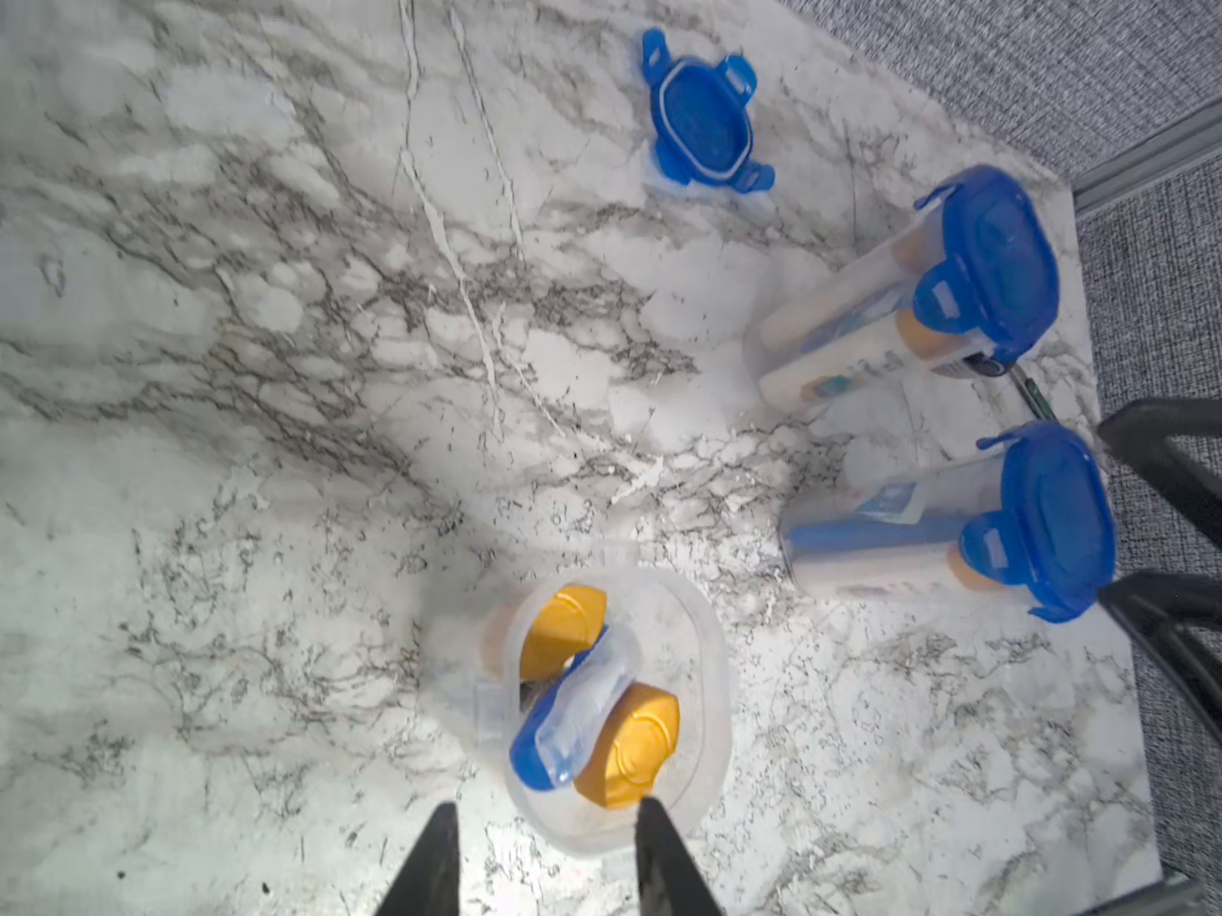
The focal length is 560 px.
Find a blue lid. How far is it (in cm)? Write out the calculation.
Location: (1044, 543)
Edges: (1030, 590), (1062, 426)
Apparent span = √((1062 - 1030)² + (590 - 426)²) = 167 px
Real span ≈ 8.2 cm
Depth = focal length · real span / apparent span = 560 · 8.2 / 167 = 27.5 cm
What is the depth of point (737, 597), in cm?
35.9
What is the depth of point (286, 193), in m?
0.272
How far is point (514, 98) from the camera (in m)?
0.336
